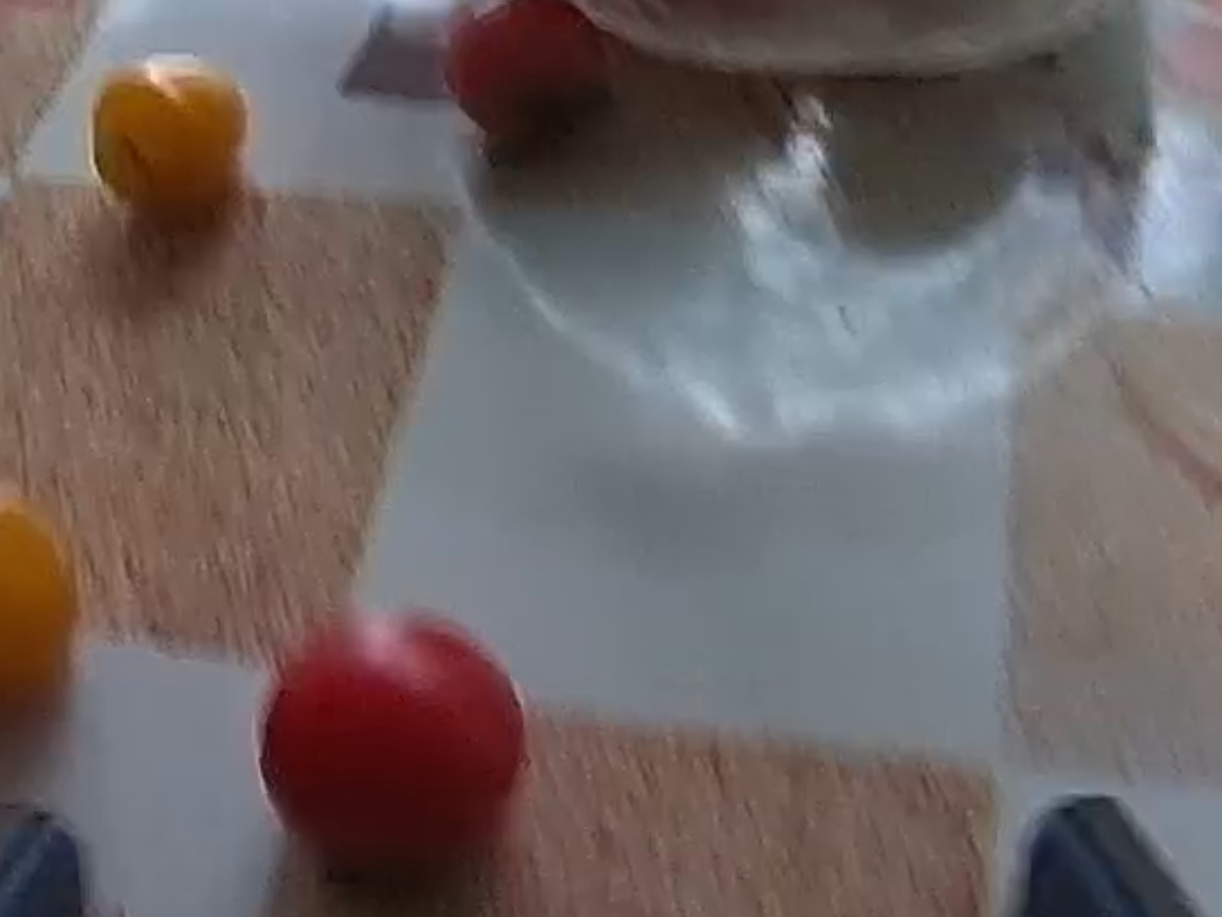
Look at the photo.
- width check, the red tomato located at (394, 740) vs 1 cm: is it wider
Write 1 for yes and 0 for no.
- 1
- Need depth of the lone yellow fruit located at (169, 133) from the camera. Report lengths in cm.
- Around 16.0 cm
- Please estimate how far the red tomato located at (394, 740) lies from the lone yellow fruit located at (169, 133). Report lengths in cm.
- Around 8.6 cm
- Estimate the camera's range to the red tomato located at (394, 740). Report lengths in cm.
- Around 11.1 cm
